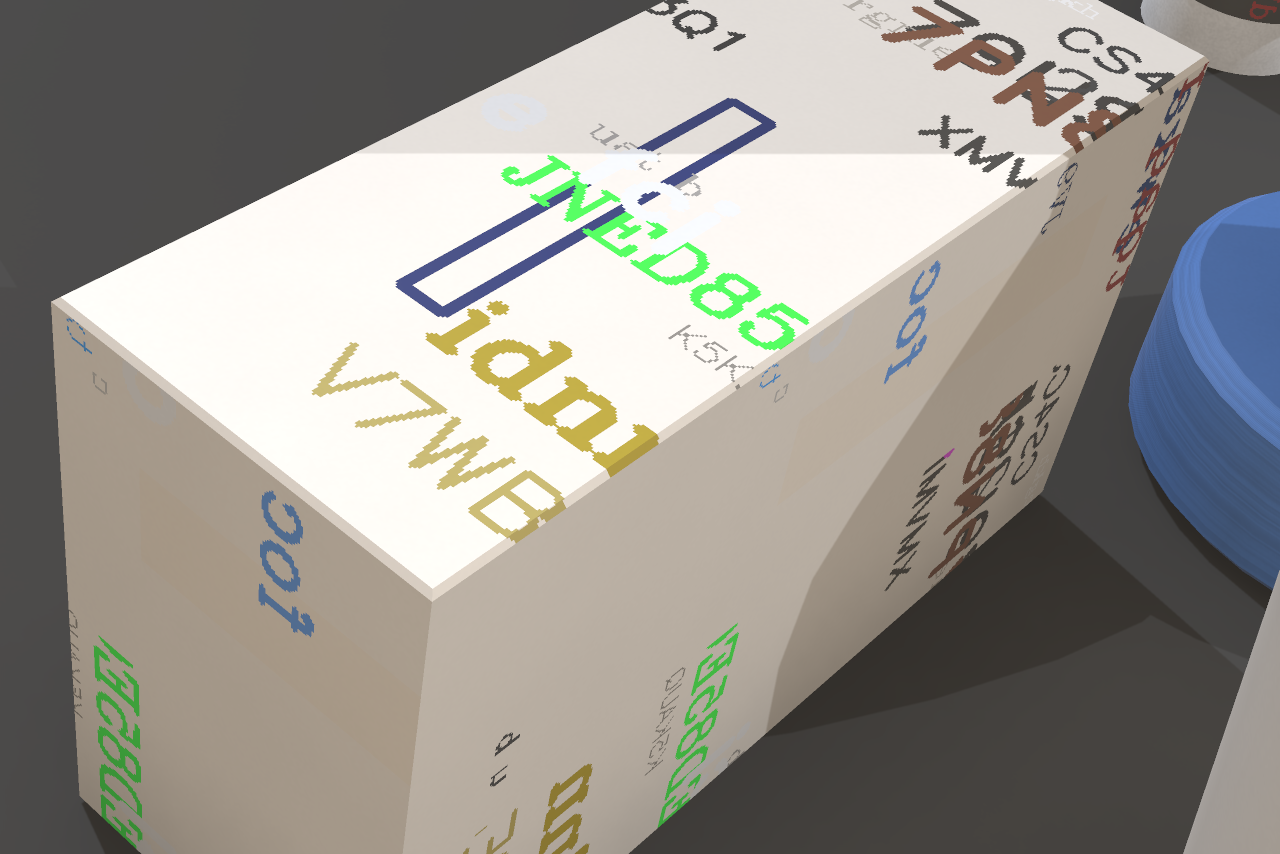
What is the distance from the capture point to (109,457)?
0.252 m

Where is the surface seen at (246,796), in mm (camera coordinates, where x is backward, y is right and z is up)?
(-269, -51, -48)

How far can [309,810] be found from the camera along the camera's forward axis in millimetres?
259

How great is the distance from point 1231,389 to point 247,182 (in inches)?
7.81

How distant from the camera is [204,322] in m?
0.244

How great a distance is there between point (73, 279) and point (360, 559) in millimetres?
192

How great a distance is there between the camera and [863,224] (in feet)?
0.911

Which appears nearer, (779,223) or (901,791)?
(779,223)

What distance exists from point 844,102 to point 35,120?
20.2 cm

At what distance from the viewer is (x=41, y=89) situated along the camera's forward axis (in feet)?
1.433

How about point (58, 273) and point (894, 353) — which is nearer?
point (894, 353)

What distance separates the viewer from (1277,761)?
9.17 inches

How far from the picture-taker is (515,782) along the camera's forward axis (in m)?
0.263

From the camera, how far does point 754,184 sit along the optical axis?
28.1 centimetres

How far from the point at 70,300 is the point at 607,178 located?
7.3cm

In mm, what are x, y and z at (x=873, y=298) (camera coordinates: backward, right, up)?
(-269, 30, 17)

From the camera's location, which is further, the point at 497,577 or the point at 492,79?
the point at 492,79
